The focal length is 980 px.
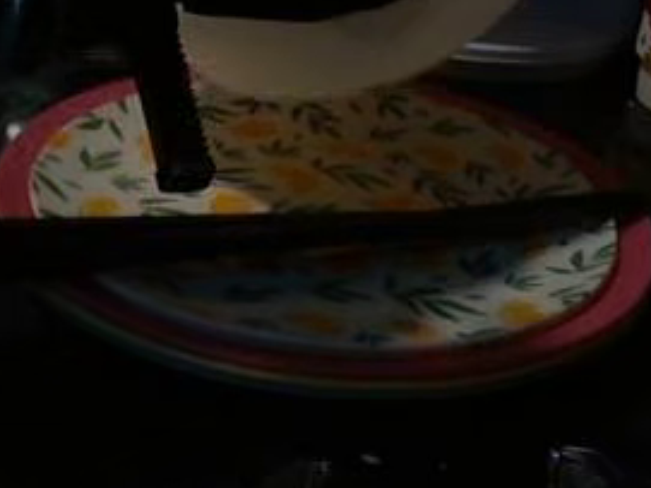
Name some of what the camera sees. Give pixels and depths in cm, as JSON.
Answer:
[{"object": "black chopstick", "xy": [229, 231], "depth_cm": 27.7}]

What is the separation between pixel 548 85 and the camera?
0.51 metres

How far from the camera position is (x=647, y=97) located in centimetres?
50.0

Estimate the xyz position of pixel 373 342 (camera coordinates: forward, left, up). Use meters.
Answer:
(0.246, -0.012, -0.025)

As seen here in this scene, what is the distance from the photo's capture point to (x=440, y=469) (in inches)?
9.64

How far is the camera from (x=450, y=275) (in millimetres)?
292

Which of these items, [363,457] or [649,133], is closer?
[363,457]

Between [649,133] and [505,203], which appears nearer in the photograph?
[505,203]

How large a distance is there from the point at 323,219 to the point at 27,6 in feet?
0.37

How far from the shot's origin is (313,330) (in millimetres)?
250

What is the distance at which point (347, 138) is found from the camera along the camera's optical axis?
375 millimetres

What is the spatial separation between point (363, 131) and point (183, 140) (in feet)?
0.49

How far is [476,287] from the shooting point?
0.940ft

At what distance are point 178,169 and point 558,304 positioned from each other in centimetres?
11.1

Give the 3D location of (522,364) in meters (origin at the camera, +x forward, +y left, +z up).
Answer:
(0.244, -0.050, -0.030)

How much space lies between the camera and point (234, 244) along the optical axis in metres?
0.28

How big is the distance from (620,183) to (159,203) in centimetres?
16.2
